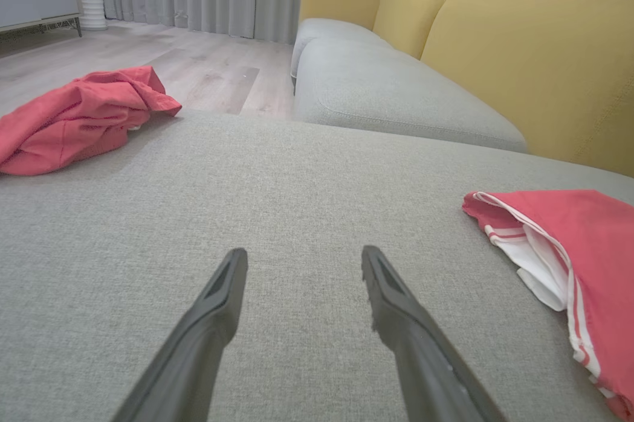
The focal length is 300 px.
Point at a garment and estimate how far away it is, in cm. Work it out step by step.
Location: (70, 125)
Edges: (27, 103), (53, 169)
Apparent size = √((53 − 27)² + (169 − 103)²) = 71 px
True size ≈ 6.7 cm
Distance = focal length × true size ÷ apparent size = 300 × 6.7 ÷ 71 = 28.3 cm
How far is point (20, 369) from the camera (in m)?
0.15
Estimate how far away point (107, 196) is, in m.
0.25
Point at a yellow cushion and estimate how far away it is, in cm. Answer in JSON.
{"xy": [575, 64], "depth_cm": 66.5}
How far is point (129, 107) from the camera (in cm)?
31.0
